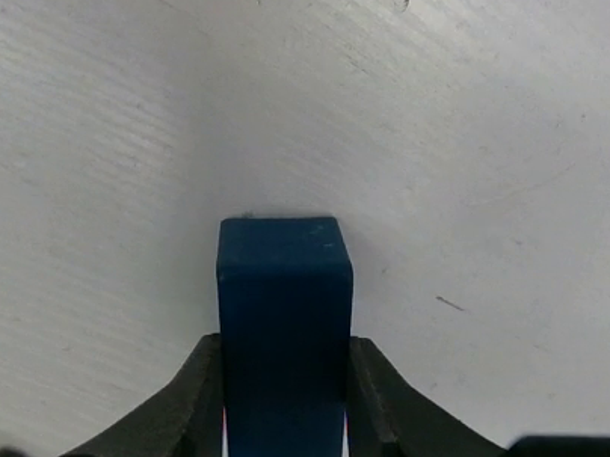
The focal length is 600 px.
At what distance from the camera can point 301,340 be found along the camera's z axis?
0.134 metres

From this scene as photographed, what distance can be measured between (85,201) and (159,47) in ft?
0.137

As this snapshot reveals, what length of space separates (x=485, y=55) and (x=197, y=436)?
10.5 cm

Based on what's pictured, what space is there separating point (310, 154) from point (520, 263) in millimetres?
66

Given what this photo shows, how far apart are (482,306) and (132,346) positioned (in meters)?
0.099

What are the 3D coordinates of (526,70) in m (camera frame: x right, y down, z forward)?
(0.051, -0.036, 0.140)

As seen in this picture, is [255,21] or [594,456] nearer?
[594,456]

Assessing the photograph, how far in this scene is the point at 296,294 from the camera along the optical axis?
129mm

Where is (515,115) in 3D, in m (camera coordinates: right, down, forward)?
(0.050, -0.027, 0.144)

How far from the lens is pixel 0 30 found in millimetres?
128

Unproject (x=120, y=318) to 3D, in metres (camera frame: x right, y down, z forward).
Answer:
(-0.050, 0.025, 0.160)

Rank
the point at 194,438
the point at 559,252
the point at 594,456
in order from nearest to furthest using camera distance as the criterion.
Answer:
the point at 594,456 < the point at 194,438 < the point at 559,252

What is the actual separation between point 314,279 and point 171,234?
44 mm

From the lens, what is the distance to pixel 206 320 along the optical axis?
6.37 inches

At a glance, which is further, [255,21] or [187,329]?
[187,329]

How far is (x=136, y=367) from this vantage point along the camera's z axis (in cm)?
16.7

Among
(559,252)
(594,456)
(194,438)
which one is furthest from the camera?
(559,252)

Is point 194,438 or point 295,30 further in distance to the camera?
point 295,30

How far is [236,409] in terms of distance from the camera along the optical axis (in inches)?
5.47

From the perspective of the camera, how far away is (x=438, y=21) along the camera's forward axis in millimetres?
134

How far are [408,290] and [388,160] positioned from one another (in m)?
0.038

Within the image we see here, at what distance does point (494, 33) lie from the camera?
136 millimetres

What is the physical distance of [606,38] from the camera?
0.452 feet
